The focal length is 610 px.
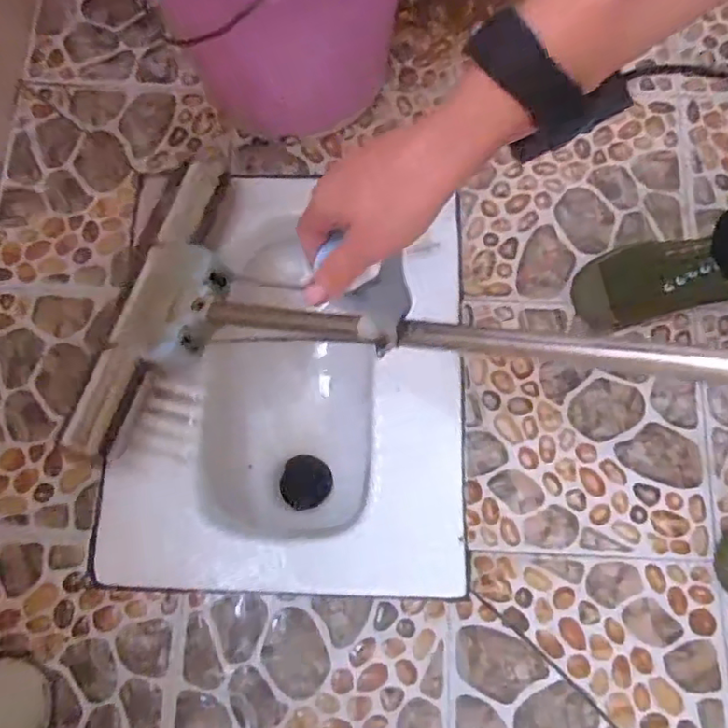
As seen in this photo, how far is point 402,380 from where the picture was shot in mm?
751

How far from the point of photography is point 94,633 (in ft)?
2.231

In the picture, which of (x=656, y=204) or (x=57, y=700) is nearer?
(x=57, y=700)

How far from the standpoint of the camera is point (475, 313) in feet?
2.558

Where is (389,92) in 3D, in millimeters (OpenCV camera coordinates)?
(37, -386, 871)

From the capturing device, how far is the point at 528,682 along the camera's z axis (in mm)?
665

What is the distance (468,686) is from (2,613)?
0.526 metres

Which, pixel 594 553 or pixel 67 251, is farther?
pixel 67 251

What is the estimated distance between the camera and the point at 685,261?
0.715m

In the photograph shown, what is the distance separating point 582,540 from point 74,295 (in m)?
0.699

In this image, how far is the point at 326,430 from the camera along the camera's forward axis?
37.52 inches

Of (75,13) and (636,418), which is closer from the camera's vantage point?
(636,418)

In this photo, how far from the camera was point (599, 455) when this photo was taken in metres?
0.726

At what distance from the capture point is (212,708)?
2.175 ft

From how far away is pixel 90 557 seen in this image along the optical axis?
706 millimetres

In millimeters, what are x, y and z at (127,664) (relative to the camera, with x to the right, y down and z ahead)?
(-261, 331, 675)

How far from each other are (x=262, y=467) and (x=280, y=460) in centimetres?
2.8

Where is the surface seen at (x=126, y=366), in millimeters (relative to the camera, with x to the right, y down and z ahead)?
(-281, 3, 723)

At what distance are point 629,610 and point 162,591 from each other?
0.527 meters

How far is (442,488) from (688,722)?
354mm

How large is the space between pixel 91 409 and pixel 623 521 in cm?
63.1
